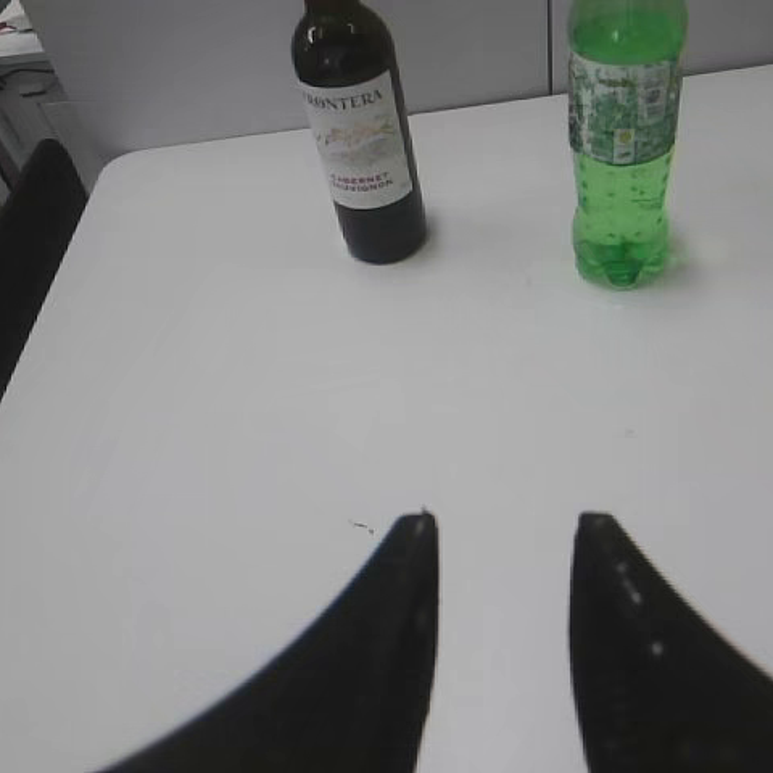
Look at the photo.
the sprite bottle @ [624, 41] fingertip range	35.4 cm
